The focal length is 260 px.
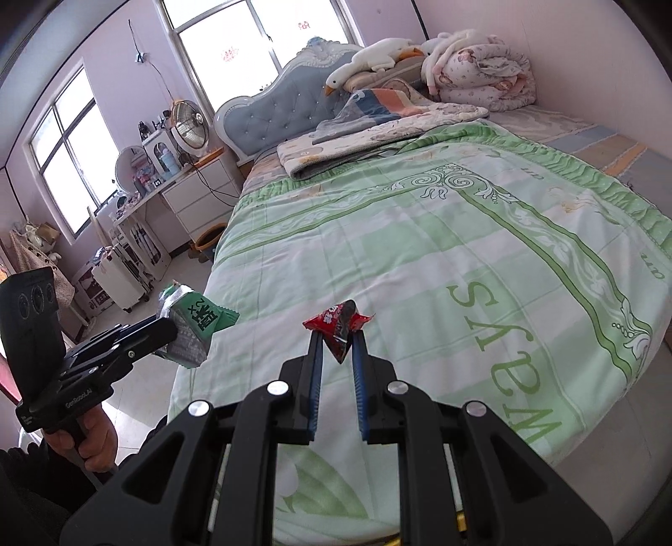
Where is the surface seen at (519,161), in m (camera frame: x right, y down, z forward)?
(0.475, -0.289, 0.504)

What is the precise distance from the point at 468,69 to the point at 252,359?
1.478 metres

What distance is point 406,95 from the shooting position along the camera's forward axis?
48.31 inches

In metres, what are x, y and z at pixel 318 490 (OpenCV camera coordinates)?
(-0.019, 0.212, 0.184)

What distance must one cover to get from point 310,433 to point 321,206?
59.7cm

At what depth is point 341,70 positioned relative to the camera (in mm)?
1409

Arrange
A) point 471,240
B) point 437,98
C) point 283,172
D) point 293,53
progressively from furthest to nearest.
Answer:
point 293,53
point 437,98
point 283,172
point 471,240

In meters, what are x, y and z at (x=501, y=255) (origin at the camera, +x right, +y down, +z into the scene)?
(0.234, -0.024, 0.315)

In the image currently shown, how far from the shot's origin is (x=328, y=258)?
0.446m

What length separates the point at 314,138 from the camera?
3.919 ft

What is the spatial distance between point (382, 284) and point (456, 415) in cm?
28.9

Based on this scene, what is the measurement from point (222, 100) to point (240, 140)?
1.735 ft

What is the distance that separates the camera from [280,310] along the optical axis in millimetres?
383

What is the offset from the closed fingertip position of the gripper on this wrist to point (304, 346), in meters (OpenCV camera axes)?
(-0.043, 0.056, 0.185)

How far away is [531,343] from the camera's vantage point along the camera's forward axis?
0.215 meters

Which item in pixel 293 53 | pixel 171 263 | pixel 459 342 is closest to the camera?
pixel 459 342

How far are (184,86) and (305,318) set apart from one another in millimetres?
2359

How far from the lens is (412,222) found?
1.467 ft

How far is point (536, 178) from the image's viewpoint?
17.03 inches

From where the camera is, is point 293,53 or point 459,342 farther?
point 293,53

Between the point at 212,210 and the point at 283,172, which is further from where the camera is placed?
the point at 212,210

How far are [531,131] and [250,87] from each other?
2159 millimetres

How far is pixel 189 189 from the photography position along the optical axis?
168.1 cm

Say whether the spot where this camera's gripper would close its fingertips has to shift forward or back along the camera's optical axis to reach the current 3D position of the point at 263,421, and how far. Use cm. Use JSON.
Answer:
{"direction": "back", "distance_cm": 6.7}

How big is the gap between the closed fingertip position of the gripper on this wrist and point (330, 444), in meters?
0.159

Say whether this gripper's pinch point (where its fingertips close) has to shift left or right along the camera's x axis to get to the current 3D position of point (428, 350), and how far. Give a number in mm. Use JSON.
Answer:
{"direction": "right", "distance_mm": 97}

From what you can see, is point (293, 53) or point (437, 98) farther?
point (293, 53)
